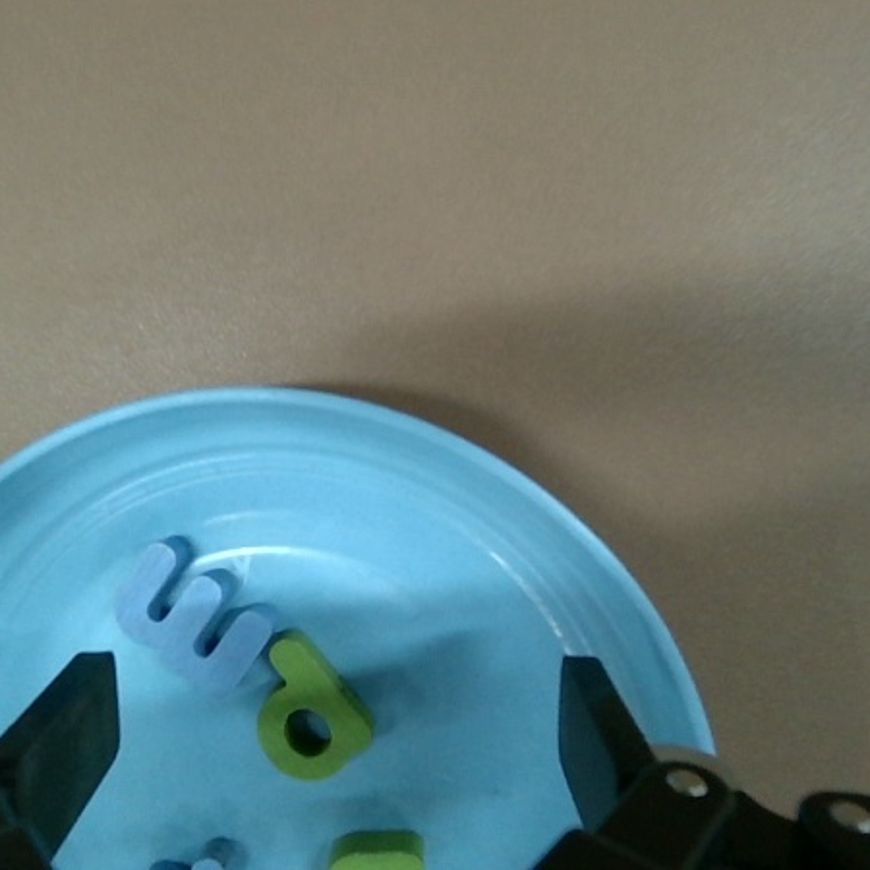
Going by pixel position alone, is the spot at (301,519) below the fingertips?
No.

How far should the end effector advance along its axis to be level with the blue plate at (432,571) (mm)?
Only counting the approach direction, the blue plate at (432,571) is forward of the fingertip plane by 17 mm.

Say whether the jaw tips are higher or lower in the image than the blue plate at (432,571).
The jaw tips are lower in the image.

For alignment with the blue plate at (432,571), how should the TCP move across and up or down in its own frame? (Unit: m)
Aligning the claw with the blue plate at (432,571) in the gripper's frame takes 0.021 m to the right and 0.023 m up.

